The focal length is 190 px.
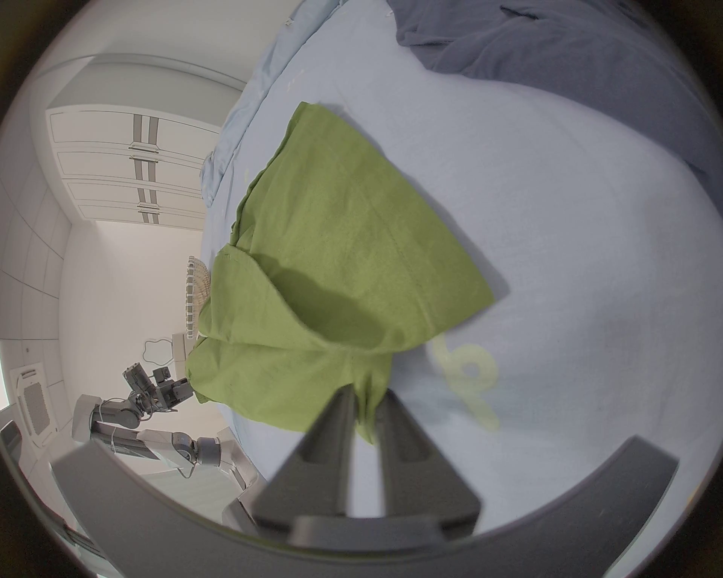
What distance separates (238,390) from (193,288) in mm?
436

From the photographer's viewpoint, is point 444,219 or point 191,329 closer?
point 444,219

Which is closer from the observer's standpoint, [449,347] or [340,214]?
[449,347]

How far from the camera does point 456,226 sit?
72 mm

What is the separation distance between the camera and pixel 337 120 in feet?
0.38

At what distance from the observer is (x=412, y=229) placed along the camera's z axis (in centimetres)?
7.8

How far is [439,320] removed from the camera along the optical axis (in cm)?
7.1

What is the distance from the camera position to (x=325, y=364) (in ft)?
0.35

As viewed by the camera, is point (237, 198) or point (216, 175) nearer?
point (237, 198)

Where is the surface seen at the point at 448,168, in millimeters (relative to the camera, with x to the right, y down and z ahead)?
(39, -53, 73)

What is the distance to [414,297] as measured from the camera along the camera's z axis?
7.6 cm

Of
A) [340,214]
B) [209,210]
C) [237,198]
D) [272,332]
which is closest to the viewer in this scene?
[340,214]

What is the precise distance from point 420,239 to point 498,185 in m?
0.04

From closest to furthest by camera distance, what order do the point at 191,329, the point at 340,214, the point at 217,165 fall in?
the point at 340,214 < the point at 191,329 < the point at 217,165

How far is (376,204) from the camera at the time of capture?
0.09 m

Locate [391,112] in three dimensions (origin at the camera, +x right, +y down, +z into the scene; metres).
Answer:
(0.019, -0.109, 0.094)

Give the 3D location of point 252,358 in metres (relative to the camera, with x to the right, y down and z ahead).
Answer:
(-0.104, 0.067, 0.167)

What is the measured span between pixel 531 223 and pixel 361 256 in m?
0.07

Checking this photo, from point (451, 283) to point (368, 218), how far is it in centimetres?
5.0

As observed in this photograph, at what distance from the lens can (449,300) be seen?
0.224ft

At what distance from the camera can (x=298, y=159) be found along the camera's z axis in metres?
0.14

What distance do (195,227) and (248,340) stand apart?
2.54 m

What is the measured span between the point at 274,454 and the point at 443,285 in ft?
0.94
